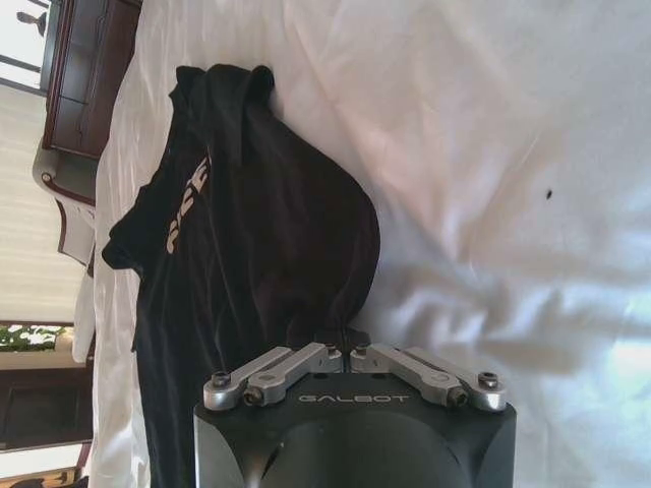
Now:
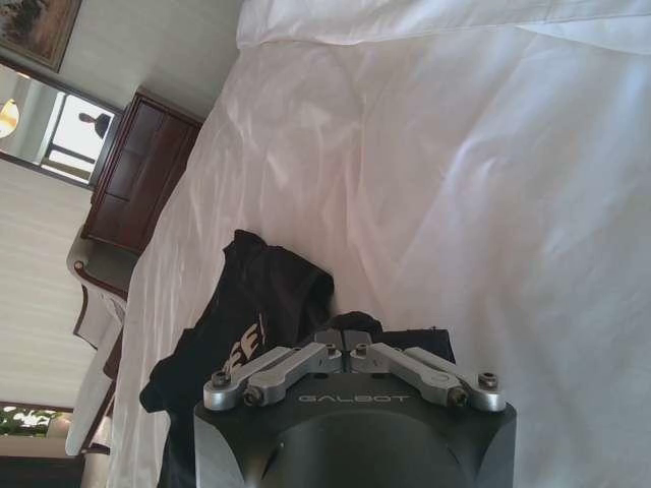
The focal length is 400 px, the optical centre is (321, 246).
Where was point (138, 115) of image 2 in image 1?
[78, 1]
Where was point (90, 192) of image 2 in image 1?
[43, 98]
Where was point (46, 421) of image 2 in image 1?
[51, 338]
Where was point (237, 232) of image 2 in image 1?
[179, 69]
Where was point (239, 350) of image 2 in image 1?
[191, 187]
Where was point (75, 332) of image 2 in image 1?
[60, 250]
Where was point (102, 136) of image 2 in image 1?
[44, 34]
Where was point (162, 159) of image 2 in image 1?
[115, 53]
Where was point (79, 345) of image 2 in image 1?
[67, 262]
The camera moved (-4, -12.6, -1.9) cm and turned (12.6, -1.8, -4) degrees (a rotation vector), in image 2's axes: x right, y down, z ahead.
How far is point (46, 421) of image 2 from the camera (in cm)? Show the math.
Match in image 1: (51, 338)
Lens distortion: small
With the camera's turn undone = (51, 338) rotated by (-12.6, 1.8, 4) degrees = (41, 414)
Parallax in y = 414 - 421 = -7 px, too small to triangulate
Depth by eye ≈ 481.5 cm
